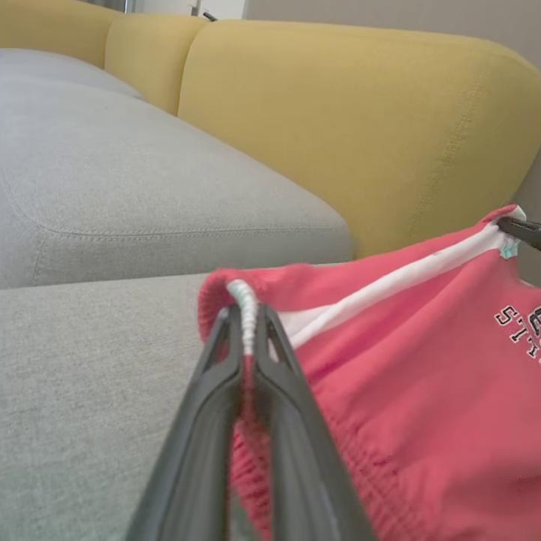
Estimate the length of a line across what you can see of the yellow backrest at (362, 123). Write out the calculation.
Real size: about 42.3 cm
Edges: (353, 237), (371, 29)
Size in pixels = sqrt((371 - 353)^2 + (237 - 29)^2) = 209 px
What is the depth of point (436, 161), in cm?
60.2
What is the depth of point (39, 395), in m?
0.155
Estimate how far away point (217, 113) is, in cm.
115.5
